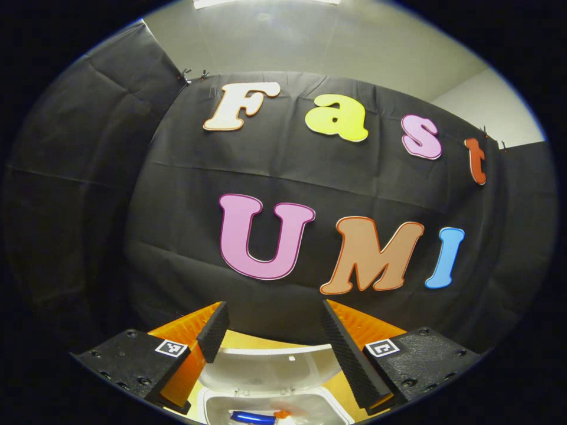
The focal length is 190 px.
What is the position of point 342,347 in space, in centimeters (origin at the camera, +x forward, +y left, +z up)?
(7.8, -3.6, -8.9)

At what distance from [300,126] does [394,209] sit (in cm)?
43.0

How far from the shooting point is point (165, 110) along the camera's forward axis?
57.4 cm

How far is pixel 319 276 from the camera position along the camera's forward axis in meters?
0.53

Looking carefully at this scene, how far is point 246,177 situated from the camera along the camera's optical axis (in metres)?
0.56

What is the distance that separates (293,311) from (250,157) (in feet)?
1.96

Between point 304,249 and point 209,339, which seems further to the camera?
point 304,249

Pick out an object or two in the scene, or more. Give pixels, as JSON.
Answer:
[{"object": "pop can", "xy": [252, 417]}, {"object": "garbage bin", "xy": [278, 408]}]

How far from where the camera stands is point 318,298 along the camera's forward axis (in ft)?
1.76

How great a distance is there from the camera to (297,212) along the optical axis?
0.53 m

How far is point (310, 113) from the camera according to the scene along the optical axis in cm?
56.1

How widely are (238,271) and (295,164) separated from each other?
0.42 meters

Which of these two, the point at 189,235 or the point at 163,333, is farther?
the point at 189,235

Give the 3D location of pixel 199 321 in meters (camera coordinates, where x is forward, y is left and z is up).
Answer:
(0.101, 0.058, -0.087)

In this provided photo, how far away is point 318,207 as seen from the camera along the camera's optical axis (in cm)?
53.4

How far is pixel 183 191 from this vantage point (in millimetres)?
579

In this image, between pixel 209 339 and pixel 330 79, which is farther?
pixel 330 79

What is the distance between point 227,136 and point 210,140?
63mm
